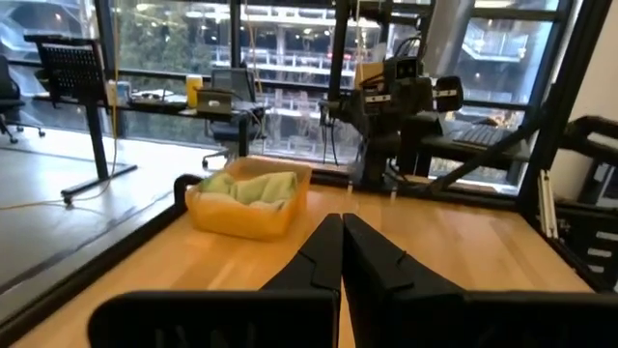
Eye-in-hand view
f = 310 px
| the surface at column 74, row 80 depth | 2.1 meters |
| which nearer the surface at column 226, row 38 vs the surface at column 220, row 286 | the surface at column 220, row 286 |
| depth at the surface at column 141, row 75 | 3.5 meters |
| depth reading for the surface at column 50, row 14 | 3.4 meters |
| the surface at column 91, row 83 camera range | 2.1 meters |
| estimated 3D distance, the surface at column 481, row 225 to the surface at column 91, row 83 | 2.4 meters |
